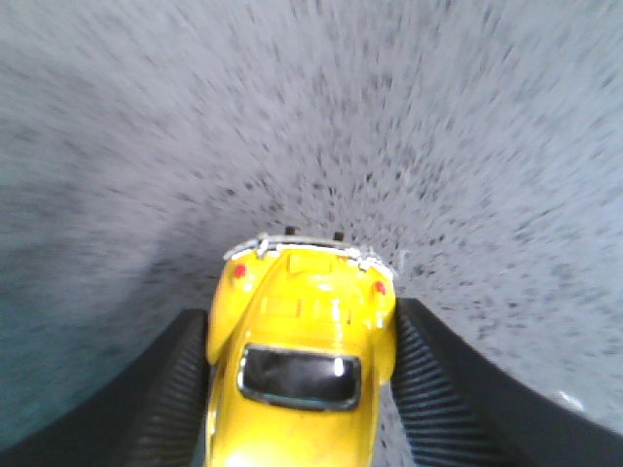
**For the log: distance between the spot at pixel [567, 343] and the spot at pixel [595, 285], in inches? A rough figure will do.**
1 in

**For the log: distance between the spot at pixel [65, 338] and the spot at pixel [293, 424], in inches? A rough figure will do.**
5 in

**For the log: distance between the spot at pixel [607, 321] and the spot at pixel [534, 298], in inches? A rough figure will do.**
1 in

